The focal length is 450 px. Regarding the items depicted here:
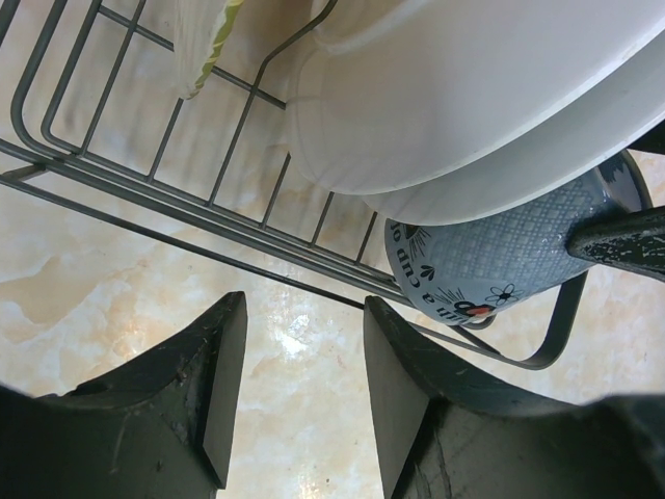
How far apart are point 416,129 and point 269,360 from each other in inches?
6.92

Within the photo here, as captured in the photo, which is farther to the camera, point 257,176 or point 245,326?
point 257,176

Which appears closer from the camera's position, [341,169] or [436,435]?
[436,435]

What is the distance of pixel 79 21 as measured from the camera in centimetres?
20.0

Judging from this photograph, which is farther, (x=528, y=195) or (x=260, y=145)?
(x=260, y=145)

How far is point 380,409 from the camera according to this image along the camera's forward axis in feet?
0.354

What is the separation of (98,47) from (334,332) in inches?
7.97

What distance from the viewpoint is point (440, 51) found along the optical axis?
13.2 cm

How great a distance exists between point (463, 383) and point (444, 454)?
0.019m

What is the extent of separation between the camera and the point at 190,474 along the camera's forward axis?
74mm

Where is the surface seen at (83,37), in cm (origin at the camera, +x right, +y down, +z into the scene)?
(-11.6, -9.9, 20.0)

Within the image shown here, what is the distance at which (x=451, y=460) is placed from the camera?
60 millimetres

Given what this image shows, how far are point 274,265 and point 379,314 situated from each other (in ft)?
0.479

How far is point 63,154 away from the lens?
0.197m

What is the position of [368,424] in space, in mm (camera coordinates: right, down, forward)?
(24, 119, 306)

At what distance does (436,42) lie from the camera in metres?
0.133

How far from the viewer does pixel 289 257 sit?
0.262 metres
